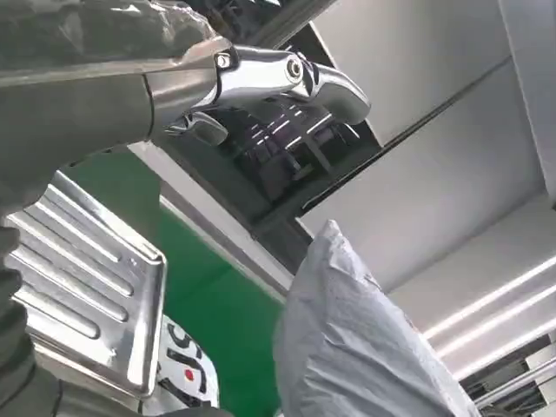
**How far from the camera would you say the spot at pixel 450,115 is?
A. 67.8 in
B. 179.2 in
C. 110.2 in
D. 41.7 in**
C.

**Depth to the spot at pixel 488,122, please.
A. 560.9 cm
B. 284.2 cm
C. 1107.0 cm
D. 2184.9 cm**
B.

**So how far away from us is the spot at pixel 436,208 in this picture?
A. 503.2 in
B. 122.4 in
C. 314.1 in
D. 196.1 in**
B.

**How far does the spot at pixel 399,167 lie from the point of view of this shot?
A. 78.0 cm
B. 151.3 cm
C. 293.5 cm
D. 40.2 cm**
C.

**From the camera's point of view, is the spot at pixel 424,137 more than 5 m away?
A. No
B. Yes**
A.

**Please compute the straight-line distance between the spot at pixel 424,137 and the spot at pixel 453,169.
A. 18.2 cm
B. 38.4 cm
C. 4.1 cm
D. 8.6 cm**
B.

